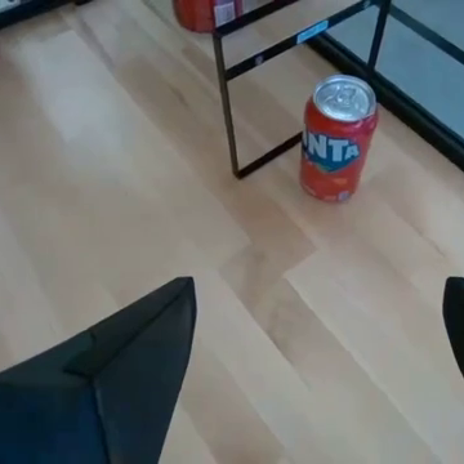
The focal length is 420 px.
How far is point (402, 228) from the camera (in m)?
0.438
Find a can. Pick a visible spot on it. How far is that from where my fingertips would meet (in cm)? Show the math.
Where the fingertips would meet: pixel (324, 303), depth ≈ 10.9 cm
Can: pixel (340, 108), depth ≈ 35.5 cm
Forward = object depth − fingertip depth = 35.5 − 10.9 = 24.6 cm
Right of the fingertips ≈ 3.8 cm
Down from the fingertips ≈ -12.3 cm
Distance = √(forward² + right² + down²) = √(24.6² + 3.8² + (-12.3)²) = 27.8 cm
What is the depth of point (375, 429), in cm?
34.5
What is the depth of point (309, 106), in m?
0.364
